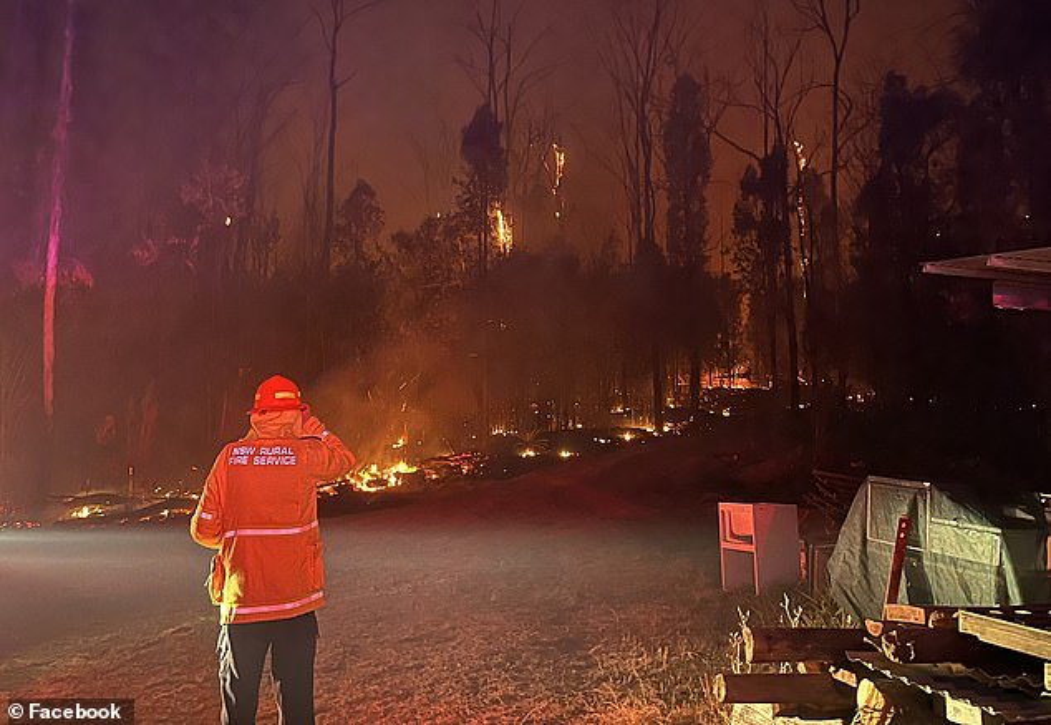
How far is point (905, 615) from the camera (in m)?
4.527
